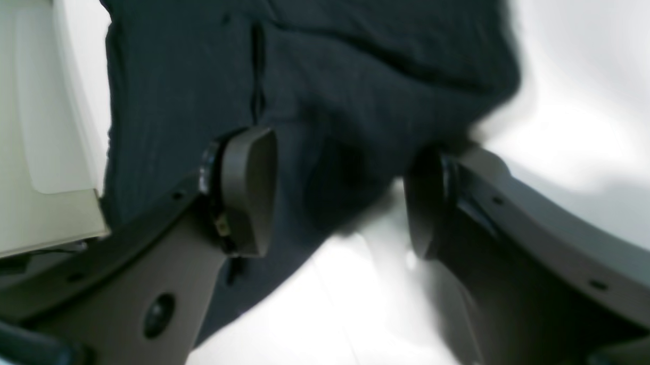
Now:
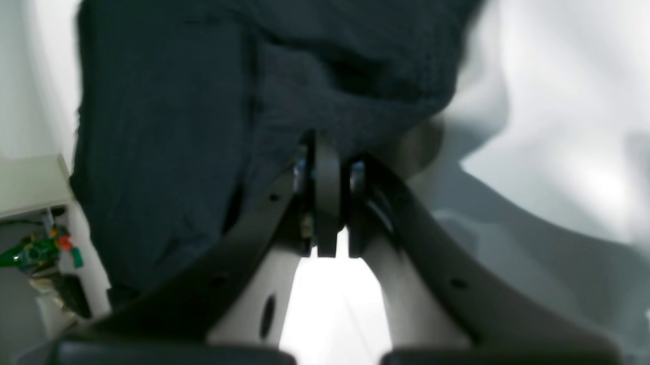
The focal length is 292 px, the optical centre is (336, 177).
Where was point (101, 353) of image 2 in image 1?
on the gripper
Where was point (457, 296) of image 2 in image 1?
on the gripper
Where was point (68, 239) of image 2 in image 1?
hidden
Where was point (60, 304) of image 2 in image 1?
hidden
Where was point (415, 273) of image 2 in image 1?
on the gripper
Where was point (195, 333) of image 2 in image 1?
on the gripper
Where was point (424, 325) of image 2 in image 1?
on the gripper
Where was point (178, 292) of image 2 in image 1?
on the gripper
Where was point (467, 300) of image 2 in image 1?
on the gripper
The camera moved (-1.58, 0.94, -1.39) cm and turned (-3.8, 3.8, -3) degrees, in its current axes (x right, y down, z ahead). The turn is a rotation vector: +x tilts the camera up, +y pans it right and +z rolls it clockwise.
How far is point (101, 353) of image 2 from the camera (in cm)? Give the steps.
Same point in image 1: it moves with the camera, so can't triangulate
Depth by eye ≈ 3.8 cm
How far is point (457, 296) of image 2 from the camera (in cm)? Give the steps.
Same point in image 1: it moves with the camera, so can't triangulate
Depth by eye ≈ 5.5 cm
